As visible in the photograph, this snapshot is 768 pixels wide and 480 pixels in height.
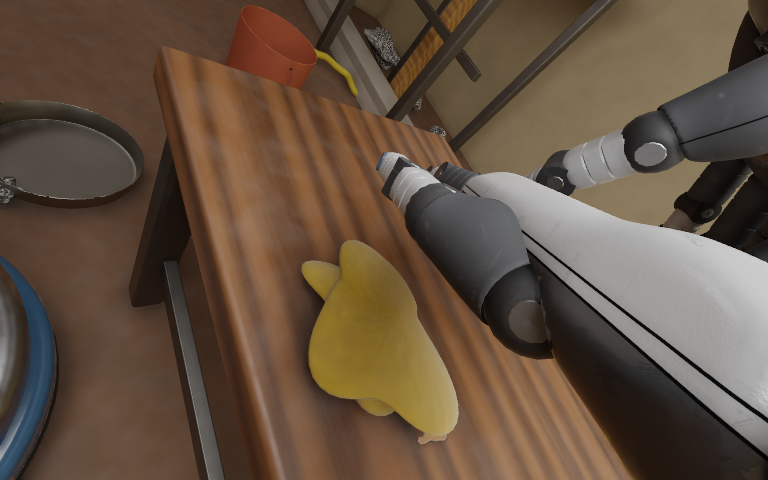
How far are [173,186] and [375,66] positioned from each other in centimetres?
201.1

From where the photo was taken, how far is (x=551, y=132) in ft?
7.096

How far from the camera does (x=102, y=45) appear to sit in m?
1.037

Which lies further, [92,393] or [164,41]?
[164,41]

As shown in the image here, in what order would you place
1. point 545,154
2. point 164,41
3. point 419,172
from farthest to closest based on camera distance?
1. point 545,154
2. point 164,41
3. point 419,172

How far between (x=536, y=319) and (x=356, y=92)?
6.797 feet

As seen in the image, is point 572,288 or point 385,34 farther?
point 385,34

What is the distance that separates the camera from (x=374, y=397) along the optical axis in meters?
0.263

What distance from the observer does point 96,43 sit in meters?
1.027

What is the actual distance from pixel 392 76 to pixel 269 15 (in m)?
1.245

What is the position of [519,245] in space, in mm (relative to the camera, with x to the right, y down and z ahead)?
(44, 2, 103)

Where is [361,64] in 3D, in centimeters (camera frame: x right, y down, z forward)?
(-13.5, -105.3, 191.0)

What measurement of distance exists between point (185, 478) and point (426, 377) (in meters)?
0.634

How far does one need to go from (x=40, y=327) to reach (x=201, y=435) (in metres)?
0.309

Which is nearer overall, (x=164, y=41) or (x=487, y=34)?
(x=164, y=41)

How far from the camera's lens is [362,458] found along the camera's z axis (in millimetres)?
254

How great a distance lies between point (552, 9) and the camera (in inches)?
83.44

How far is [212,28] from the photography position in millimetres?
1448

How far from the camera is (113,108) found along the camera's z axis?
0.944 m

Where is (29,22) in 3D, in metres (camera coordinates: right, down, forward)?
(-1.030, -0.632, 0.925)

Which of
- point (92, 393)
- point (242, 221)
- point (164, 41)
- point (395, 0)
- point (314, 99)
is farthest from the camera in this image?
point (395, 0)

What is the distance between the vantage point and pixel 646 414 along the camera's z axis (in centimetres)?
6.3

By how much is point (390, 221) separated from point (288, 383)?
0.257 meters
